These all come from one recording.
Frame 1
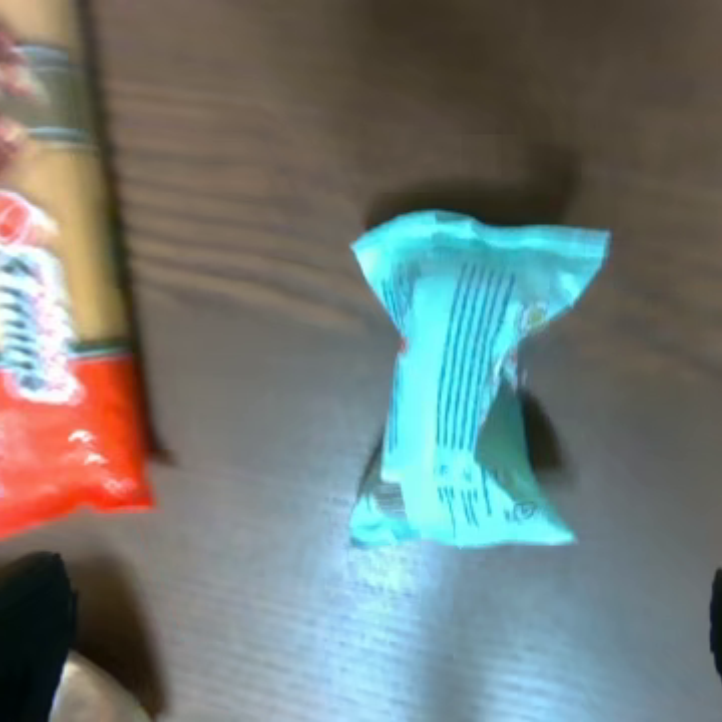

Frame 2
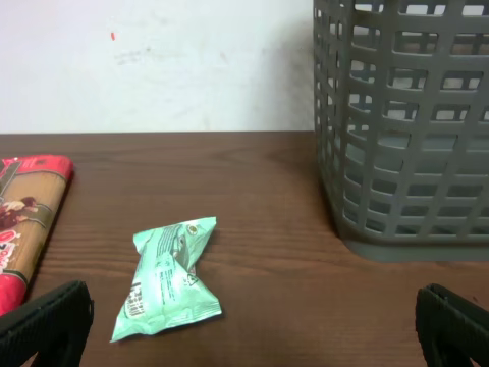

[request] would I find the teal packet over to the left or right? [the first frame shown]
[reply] right
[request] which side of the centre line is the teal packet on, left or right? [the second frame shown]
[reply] left
